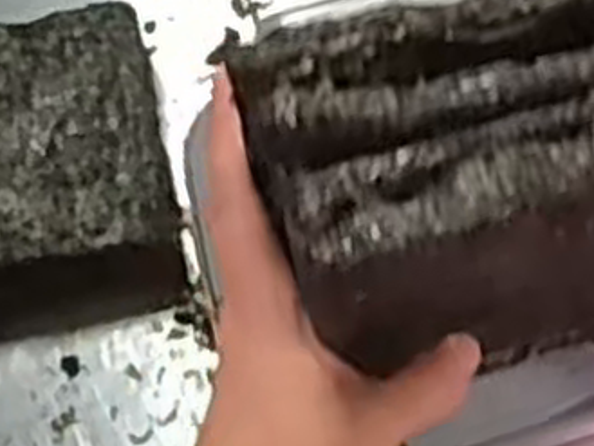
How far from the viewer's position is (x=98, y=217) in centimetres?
79.7

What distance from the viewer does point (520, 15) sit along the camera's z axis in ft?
1.286

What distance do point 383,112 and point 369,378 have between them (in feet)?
0.345

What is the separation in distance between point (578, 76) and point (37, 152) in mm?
498

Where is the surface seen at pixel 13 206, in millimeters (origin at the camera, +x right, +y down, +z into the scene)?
(-172, -10, 803)

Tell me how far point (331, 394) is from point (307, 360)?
1.4 cm

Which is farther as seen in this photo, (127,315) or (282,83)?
(127,315)

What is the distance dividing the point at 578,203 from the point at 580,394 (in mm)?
197

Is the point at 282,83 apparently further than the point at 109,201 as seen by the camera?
No

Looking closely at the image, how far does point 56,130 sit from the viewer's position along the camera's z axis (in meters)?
0.823

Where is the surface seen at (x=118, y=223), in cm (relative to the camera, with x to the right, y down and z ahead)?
(-10.8, 0.0, 79.7)

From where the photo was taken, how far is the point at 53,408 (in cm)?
82.8

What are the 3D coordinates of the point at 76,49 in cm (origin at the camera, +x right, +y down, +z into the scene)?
(-14.1, -11.2, 84.6)

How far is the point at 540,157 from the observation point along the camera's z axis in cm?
37.4

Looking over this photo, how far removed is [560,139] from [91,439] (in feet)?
1.673

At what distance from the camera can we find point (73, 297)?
2.754 feet

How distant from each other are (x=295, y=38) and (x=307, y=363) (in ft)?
0.378

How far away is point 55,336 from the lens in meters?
0.843

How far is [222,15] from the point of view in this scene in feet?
3.042

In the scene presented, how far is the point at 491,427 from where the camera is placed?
1.790ft
